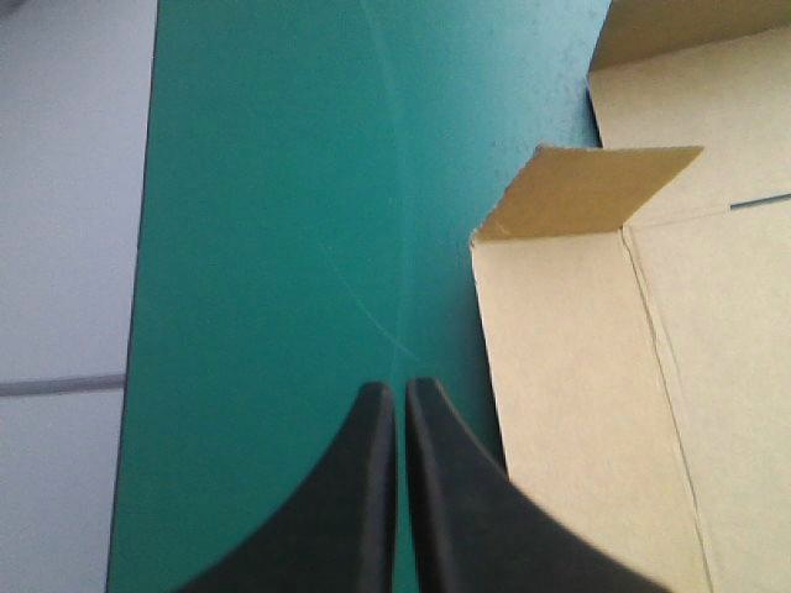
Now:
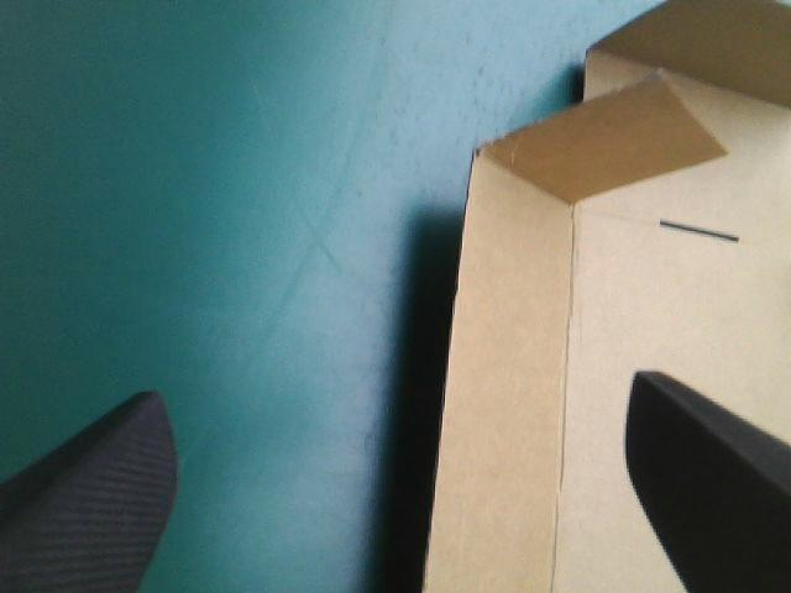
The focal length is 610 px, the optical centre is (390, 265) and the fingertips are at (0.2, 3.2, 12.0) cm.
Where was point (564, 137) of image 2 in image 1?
[537, 197]
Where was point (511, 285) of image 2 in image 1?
[562, 340]
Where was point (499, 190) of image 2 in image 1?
[512, 261]
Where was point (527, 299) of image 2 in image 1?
[588, 344]
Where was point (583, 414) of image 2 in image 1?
[700, 430]
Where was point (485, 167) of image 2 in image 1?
[485, 250]
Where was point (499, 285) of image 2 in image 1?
[546, 346]
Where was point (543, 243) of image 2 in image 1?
[592, 283]
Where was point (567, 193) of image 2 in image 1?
[599, 225]
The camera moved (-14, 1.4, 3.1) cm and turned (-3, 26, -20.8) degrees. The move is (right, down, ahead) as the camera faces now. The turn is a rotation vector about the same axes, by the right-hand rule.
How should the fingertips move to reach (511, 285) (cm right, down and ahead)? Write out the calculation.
Match in image 1: (562, 340)
Lens distortion: small
With the camera's turn undone = (562, 340) rotated by (3, -26, 20.8) degrees = (254, 312)
Parallax in x = 254 − 511 = -257 px
Pixels from centre = 254 − 390 = -136 px
Depth = (focal length × move right − pixels from centre × move ahead) ÷ parallax = (610 × (-14) − (-136) × 3.1) ÷ (-257) = (-8540 − (-421.6)) ÷ (-257) = -8118.4 ÷ (-257) = 31.6 cm
Right of the camera = (x − centre x) × depth ÷ focal length = (511 − 390) × 31.6 ÷ 610 = 6.3 cm
Down from the camera = (y − centre y) × depth ÷ focal length = (285 − 265) × 31.6 ÷ 610 = 1.0 cm
Offset = (right, down, depth) − fingertips = (6.3, 1.0, 31.6) − (0.2, 3.2, 12.0) = (6.1, -2.2, 19.6) cm
Between the fingers? no
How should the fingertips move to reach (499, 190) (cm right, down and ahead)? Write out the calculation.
Match in image 1: (512, 261)
Lens distortion: small
With the camera's turn undone = (512, 261) rotated by (3, -26, 20.8) degrees = (236, 222)
Parallax in x = 236 − 499 = -263 px
Pixels from centre = 236 − 390 = -154 px
Depth = (focal length × move right − pixels from centre × move ahead) ÷ parallax = (610 × (-14) − (-154) × 3.1) ÷ (-263) = (-8540 − (-477.4)) ÷ (-263) = -8062.6 ÷ (-263) = 30.7 cm
Right of the camera = (x − centre x) × depth ÷ focal length = (499 − 390) × 30.7 ÷ 610 = 5.5 cm
Down from the camera = (y − centre y) × depth ÷ focal length = (190 − 265) × 30.7 ÷ 610 = -3.8 cm
Offset = (right, down, depth) − fingertips = (5.5, -3.8, 30.7) − (0.2, 3.2, 12.0) = (5.3, -7.0, 18.7) cm
Between the fingers? no
